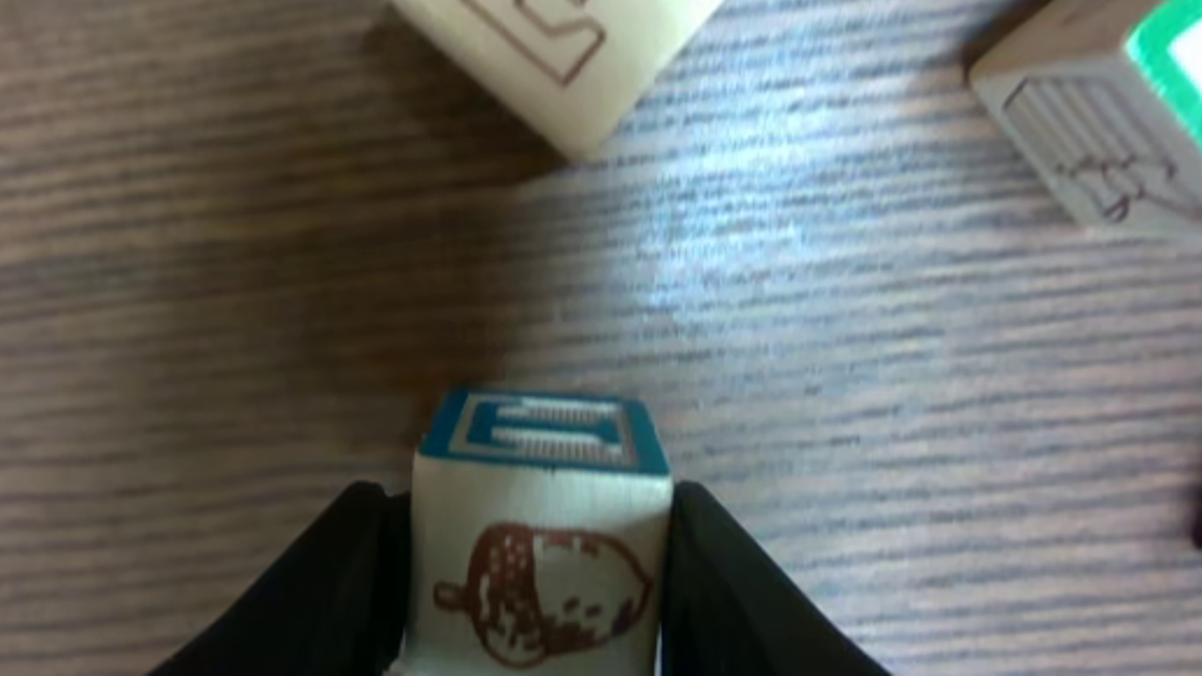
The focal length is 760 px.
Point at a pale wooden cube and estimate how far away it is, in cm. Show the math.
Location: (539, 467)
Endpoints: (412, 530), (666, 546)
Span in pixels = sqrt((666 - 412)^2 + (546 - 530)^2) = 255 px
Real span: about 2.8 cm
Depth = focal length * real span / span in pixels = 760 * 2.8 / 255 = 8.3 cm
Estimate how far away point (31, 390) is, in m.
0.121
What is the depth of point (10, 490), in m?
0.124
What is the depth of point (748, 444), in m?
0.115
